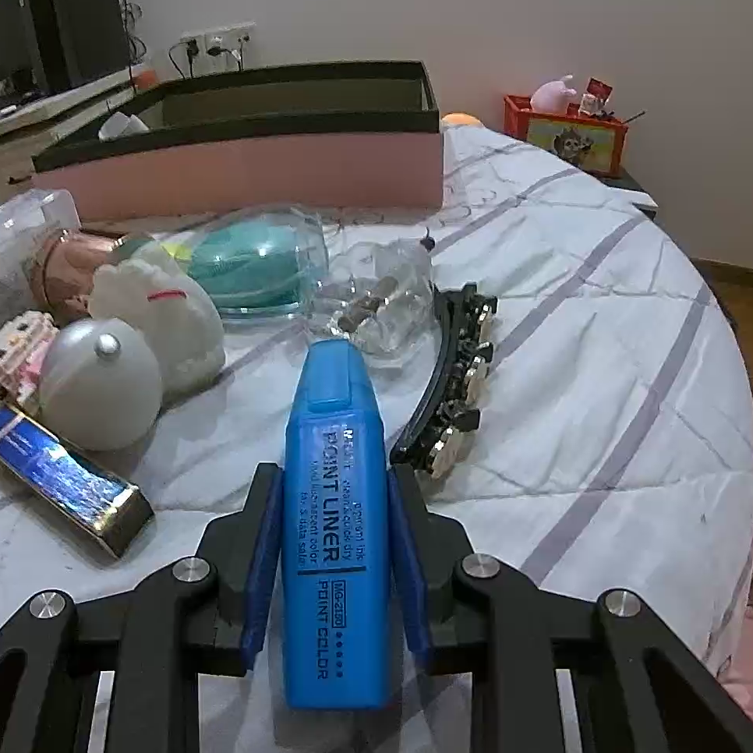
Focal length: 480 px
For my lab report, what is the width of the blue highlighter in centimeters? No need to be exact.
-> 2 cm
Which of the red crate and the blue highlighter is the camera farther from?
a: the blue highlighter
b: the red crate
-> b: the red crate
